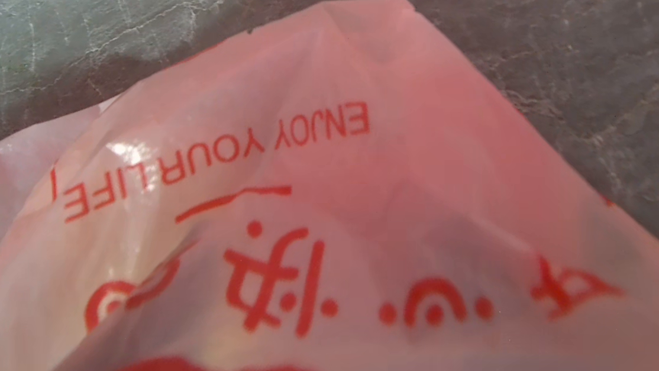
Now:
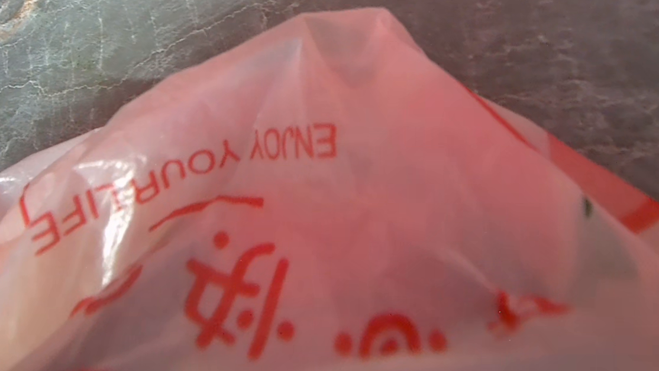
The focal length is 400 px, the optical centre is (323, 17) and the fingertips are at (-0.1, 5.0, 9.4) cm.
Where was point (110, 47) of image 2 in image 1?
[42, 50]
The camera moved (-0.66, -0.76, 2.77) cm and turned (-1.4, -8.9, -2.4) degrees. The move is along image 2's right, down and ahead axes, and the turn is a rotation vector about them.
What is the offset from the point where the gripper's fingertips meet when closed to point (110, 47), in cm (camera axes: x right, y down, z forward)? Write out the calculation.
Match in image 1: (42, 50)
Lens distortion: small
With the camera's turn undone = (42, 50) rotated by (1.4, 8.9, 2.4) degrees = (126, 28)
Shift in y = 28 - 47 = -19 px
Pixels from centre = 28 - 17 = 11 px
Depth = (focal length × move down - pixels from centre × move ahead) / shift = (400 × (-0.76) - 11 × 2.77) / (-19) = (-304 - 30.47) / (-19) = -334.47 / (-19) = 17.6 cm
Right of the camera = (x - centre x) × depth / focal length = (110 - 323) × 17.6 / 400 = -9.4 cm
Down from the camera = (y - centre y) × depth / focal length = (47 - 17) × 17.6 / 400 = 1.3 cm
Offset = (right, down, depth) - fingertips = (-9.4, 1.3, 17.6) - (-0.1, 5.0, 9.4) = (-9.3, -3.7, 8.2) cm
Would closing now pinch that exact spot? no
